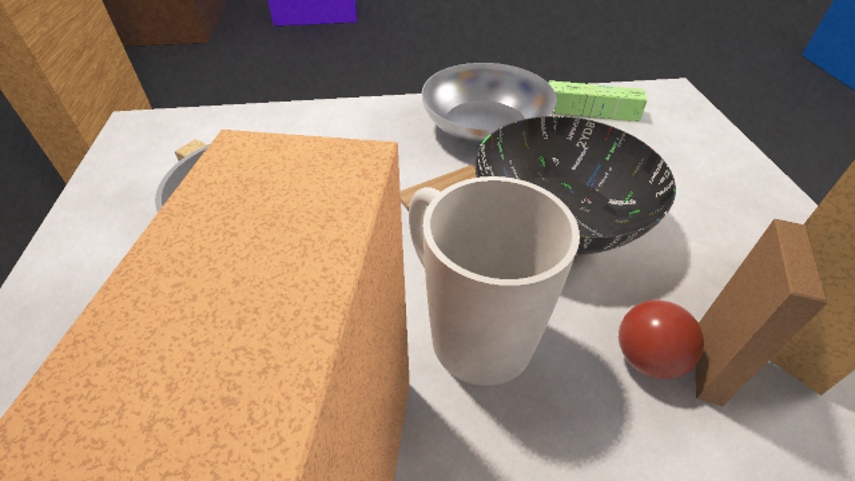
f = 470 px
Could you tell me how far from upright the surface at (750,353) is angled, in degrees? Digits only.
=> 0
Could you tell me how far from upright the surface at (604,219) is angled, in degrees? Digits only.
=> 90
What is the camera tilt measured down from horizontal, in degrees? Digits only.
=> 46
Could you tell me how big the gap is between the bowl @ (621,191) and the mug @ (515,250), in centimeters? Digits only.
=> 2.4
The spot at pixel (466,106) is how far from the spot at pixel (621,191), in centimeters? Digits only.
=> 17.8
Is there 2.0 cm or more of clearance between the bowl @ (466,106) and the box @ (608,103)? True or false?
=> false
